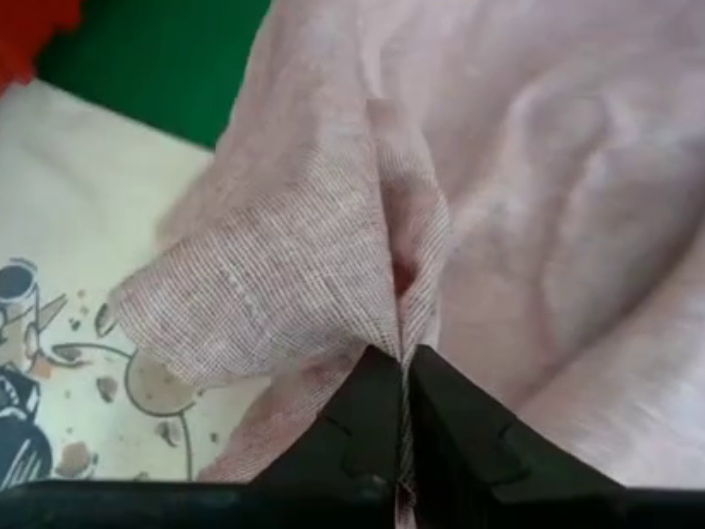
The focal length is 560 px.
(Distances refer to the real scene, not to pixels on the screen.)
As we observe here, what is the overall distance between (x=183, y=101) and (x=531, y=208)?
0.520 ft

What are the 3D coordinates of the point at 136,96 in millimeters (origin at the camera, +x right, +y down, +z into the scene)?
(-97, -75, 244)

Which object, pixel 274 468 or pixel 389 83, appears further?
pixel 389 83

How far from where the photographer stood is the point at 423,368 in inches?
3.60

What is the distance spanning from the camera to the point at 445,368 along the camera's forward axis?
9.2 cm

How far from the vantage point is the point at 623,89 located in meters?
0.251

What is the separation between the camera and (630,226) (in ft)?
0.784

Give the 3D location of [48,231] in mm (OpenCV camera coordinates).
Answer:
(-129, -14, 230)

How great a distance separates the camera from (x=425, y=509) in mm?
83

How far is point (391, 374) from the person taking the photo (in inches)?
3.50

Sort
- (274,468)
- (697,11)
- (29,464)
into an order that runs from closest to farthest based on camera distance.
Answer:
(274,468)
(29,464)
(697,11)

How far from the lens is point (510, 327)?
231mm

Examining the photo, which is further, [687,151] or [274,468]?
[687,151]

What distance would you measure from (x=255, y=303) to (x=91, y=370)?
0.135 m

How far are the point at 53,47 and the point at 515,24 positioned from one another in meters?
0.212

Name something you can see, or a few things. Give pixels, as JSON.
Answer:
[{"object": "shirt", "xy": [379, 310]}]

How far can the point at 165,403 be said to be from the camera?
0.216 metres
